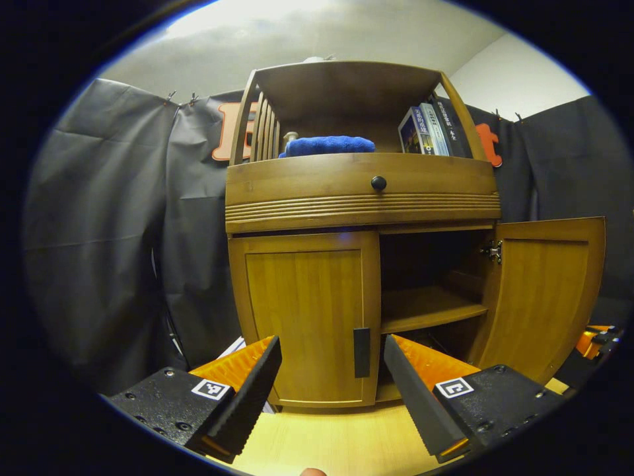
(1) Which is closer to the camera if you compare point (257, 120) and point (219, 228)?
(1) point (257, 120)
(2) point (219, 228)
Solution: 1
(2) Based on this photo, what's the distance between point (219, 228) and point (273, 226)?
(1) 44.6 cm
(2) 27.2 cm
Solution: 1
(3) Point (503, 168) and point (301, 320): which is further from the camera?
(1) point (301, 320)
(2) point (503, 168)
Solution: 2
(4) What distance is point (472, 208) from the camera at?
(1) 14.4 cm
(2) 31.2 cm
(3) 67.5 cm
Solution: 2
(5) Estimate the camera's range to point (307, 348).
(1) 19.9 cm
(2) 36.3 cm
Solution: 2
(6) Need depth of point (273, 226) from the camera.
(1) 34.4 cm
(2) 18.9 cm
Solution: 1
